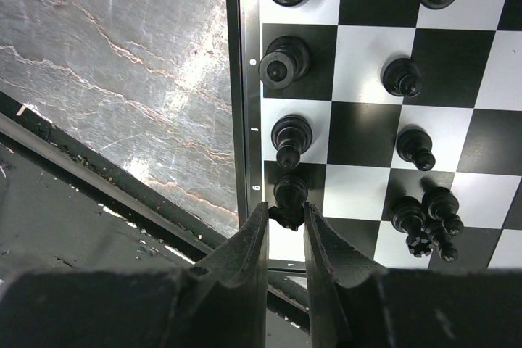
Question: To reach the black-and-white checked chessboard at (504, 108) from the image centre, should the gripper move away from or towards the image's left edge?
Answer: Away from

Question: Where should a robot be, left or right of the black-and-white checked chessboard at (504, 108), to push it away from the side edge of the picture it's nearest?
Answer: Right

